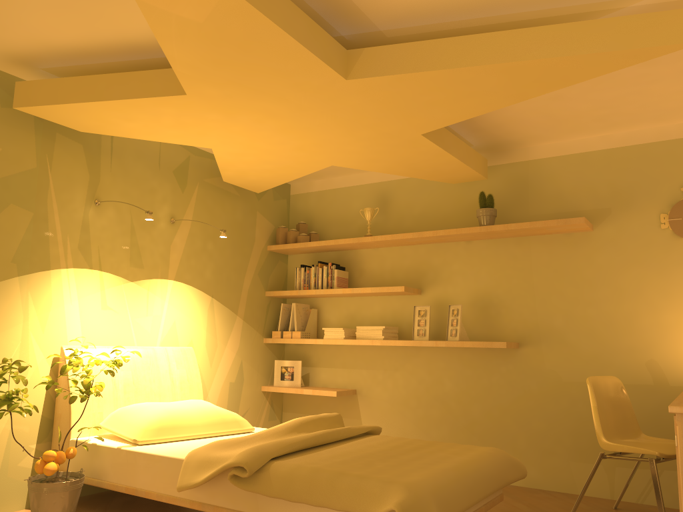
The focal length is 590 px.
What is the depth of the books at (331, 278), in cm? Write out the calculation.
Edges: (331, 265), (331, 288)
Actual span ≈ 19.4 cm
Apparent span = 288 − 265 = 23 px
Distance = focal length × actual span ÷ apparent span = 590 × 19.4 ÷ 23 = 497.7 cm
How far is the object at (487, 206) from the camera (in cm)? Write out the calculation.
Edges: (483, 191), (482, 226)
Actual span ≈ 25.0 cm
Apparent span = √((483 − 482)² + (226 − 191)²) = 35 px
Distance = focal length × actual span ÷ apparent span = 590 × 25.0 ÷ 35 = 421.4 cm
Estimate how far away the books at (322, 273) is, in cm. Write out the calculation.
Edges: (322, 261), (322, 289)
Actual span ≈ 23.4 cm
Apparent span = 289 − 261 = 28 px
Distance = focal length × actual span ÷ apparent span = 590 × 23.4 ÷ 28 = 493.1 cm
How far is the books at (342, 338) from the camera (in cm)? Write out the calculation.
Edges: (323, 338), (356, 337)
Actual span ≈ 26.2 cm
Apparent span = √((356 − 323)² + (338 − 337)²) = 33 px
Distance = focal length × actual span ÷ apparent span = 590 × 26.2 ÷ 33 = 468.4 cm
